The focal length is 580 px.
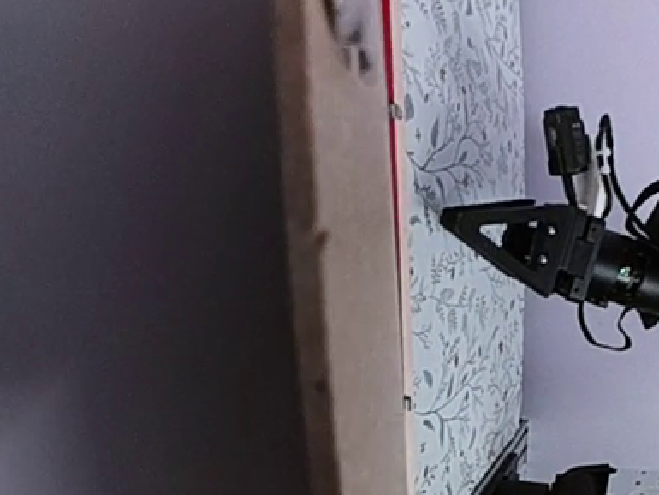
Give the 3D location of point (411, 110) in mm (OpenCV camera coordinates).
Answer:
(58, -99, 411)

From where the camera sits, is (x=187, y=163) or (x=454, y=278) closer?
(x=187, y=163)

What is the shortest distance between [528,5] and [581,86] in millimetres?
160

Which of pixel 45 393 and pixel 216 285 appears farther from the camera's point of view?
pixel 216 285

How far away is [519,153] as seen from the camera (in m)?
0.75

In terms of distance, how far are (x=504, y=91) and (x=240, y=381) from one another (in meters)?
0.57

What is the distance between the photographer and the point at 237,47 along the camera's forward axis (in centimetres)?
23.4

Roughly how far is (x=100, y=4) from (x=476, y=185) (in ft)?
1.45

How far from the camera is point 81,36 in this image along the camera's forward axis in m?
0.17

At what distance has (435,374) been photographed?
1.484 feet

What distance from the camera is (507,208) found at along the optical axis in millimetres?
404

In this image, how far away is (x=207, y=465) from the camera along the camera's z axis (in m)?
0.21

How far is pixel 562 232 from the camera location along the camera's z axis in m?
0.38

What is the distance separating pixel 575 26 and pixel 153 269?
2.707 ft

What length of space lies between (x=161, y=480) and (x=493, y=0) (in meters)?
0.64

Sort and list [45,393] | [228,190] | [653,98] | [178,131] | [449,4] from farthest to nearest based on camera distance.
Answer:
[653,98], [449,4], [228,190], [178,131], [45,393]

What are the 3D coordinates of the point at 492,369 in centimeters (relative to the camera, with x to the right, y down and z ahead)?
(18.2, 13.6, 62.7)

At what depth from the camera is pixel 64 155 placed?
16.4 cm

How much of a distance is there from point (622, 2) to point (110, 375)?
89.1 cm

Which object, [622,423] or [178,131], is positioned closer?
[178,131]

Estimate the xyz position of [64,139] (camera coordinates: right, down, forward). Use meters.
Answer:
(-0.081, -0.034, 0.164)

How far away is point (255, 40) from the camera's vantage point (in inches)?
9.67

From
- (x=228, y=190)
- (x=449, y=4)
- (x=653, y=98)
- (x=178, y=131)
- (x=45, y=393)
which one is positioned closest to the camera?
(x=45, y=393)
